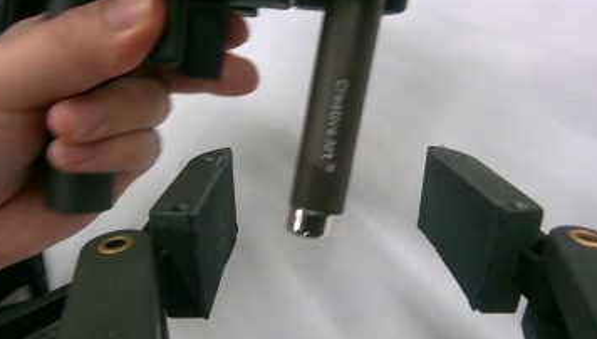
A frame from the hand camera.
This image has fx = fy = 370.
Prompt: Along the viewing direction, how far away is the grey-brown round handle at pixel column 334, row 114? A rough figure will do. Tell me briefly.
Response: 5 in or so.

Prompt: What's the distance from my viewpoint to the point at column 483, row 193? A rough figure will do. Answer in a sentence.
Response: It's 3 in away.

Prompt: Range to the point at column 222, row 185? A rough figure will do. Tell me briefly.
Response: 4 in or so.

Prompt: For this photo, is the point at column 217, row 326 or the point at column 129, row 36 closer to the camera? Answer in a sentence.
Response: It looks like the point at column 129, row 36 is nearer.

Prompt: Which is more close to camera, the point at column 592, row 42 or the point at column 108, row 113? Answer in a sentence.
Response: The point at column 108, row 113 is closer.

